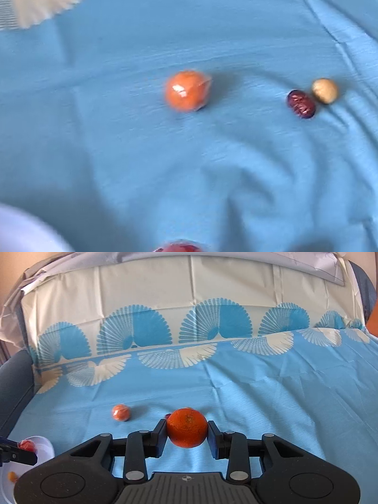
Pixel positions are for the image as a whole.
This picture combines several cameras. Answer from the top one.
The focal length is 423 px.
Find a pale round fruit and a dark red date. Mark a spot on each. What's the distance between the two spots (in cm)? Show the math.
Pale round fruit: pixel (325, 90), depth ≈ 39.8 cm
Dark red date: pixel (301, 104), depth ≈ 38.5 cm
Difference across the image ≈ 3.4 cm
Depth difference = 39.8 − 38.5 = 1.3 cm
Total distance = √(difference across the image² + depth difference²) = √(3.4² + 1.3²) = 3.6 cm
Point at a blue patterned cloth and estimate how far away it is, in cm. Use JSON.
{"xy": [137, 151], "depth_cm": 35.4}
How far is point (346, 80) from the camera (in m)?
0.431
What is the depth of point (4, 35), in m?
0.409
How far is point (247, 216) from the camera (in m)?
0.330
